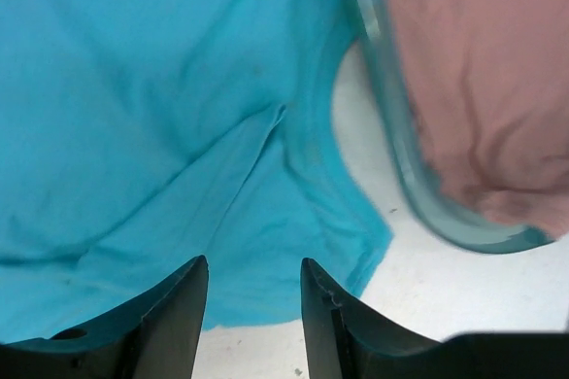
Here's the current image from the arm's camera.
<question>To grab the cloth at (145,125), do I steer left or right?</question>
<answer>left</answer>
